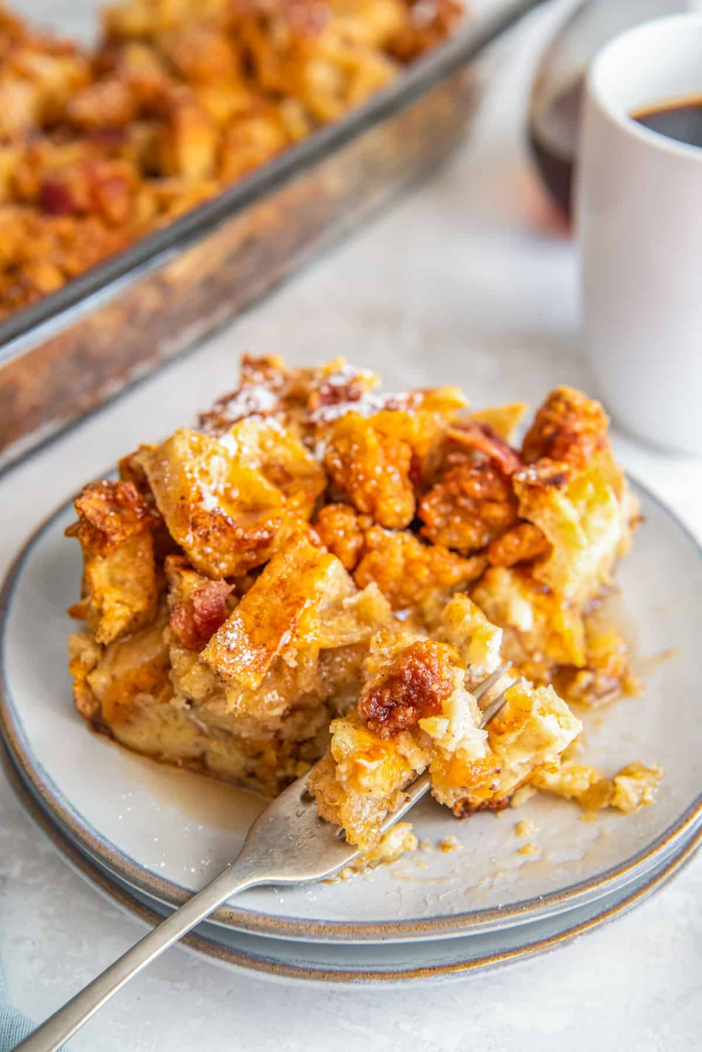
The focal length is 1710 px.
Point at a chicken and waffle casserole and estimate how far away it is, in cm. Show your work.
Position in the image: (358, 593)
Edge pixels: (84, 585), (598, 602)
Span in the image = sqrt((598 - 84)^2 + (602 - 585)^2) = 514 px
Physical span: about 10.5 cm
Depth = focal length * physical span / span in the image = 1710 * 10.5 / 514 = 34.9 cm
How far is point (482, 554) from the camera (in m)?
0.363
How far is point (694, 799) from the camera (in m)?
0.330
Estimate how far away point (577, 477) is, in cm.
36.4
